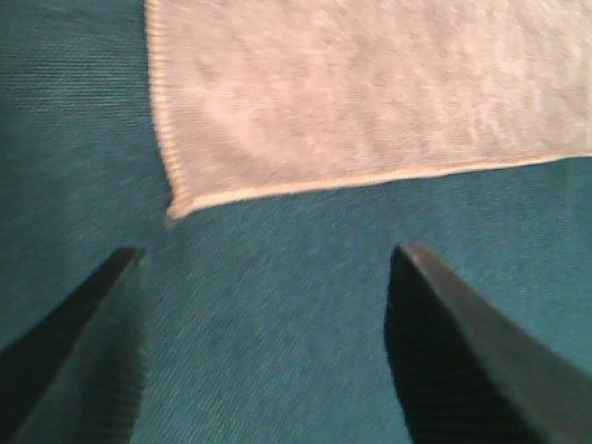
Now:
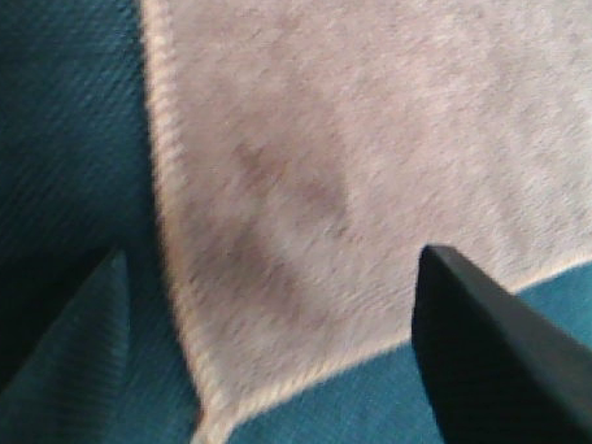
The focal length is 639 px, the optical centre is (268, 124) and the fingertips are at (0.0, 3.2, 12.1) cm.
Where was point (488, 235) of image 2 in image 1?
[355, 141]
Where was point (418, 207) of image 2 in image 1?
[306, 115]
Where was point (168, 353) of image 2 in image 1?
[155, 161]
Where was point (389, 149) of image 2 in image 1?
[286, 79]
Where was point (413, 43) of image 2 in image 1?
[299, 23]
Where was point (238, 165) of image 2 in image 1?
[195, 70]
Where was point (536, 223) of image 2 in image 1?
[390, 142]
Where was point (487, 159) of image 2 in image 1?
[352, 96]
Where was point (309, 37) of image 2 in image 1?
[236, 11]
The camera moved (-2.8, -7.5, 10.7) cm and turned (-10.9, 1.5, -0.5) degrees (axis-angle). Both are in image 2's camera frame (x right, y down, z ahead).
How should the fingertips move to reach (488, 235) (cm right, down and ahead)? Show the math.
Same point in image 1: (355, 141)
Lens distortion: small
Corrected for the turn = (355, 141) rotated by (10.9, -1.5, 0.5) degrees = (339, 19)
Parallax in y = 19 − 235 = -216 px
Pixels from centre = 19 − 124 = -105 px
Depth = (focal length × move down − pixels from centre × move ahead) ÷ parallax = (639 × (-7.5) − (-105) × 10.7) ÷ (-216) = (-4792.5 − (-1123.5)) ÷ (-216) = -3669 ÷ (-216) = 17.0 cm
Right of the camera = (x − centre x) × depth ÷ focal length = (488 − 268) × 17.0 ÷ 639 = 5.9 cm
Down from the camera = (y − centre y) × depth ÷ focal length = (235 − 124) × 17.0 ÷ 639 = 3.0 cm
Offset = (right, down, depth) − fingertips = (5.9, 3.0, 17.0) − (0.0, 3.2, 12.1) = (5.9, -0.2, 4.9) cm
Between the fingers? no
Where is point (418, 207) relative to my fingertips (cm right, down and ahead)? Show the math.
Same point in image 1: (306, 115)
Lens distortion: small
Corrected for the turn = (306, 115) rotated by (10.9, -1.5, 0.5) degrees = (290, -8)
Parallax in y = -8 − 207 = -215 px
Pixels from centre = -8 − 124 = -132 px
Depth = (focal length × move down − pixels from centre × move ahead) ÷ parallax = (639 × (-7.5) − (-132) × 10.7) ÷ (-215) = (-4792.5 − (-1412.4)) ÷ (-215) = -3380.1 ÷ (-215) = 15.7 cm
Right of the camera = (x − centre x) × depth ÷ focal length = (418 − 268) × 15.7 ÷ 639 = 3.7 cm
Down from the camera = (y − centre y) × depth ÷ focal length = (207 − 124) × 15.7 ÷ 639 = 2.0 cm
Offset = (right, down, depth) − fingertips = (3.7, 2.0, 15.7) − (0.0, 3.2, 12.1) = (3.7, -1.2, 3.6) cm
Between the fingers? no
